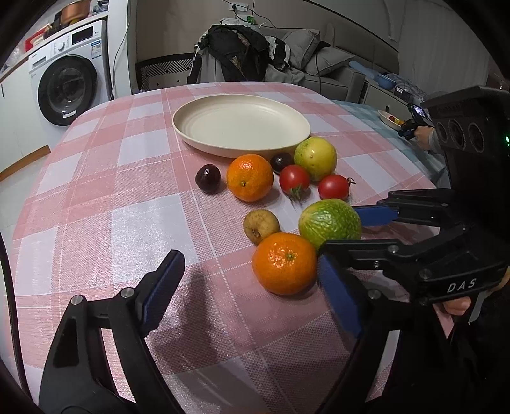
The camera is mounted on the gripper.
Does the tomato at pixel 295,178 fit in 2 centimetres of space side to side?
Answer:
no
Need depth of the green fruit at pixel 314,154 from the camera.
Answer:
21.8 centimetres
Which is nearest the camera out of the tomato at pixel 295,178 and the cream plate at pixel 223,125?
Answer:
the tomato
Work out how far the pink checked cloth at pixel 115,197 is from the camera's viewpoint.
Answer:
20.2 centimetres
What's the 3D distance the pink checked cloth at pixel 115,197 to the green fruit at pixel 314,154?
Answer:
24.8 centimetres
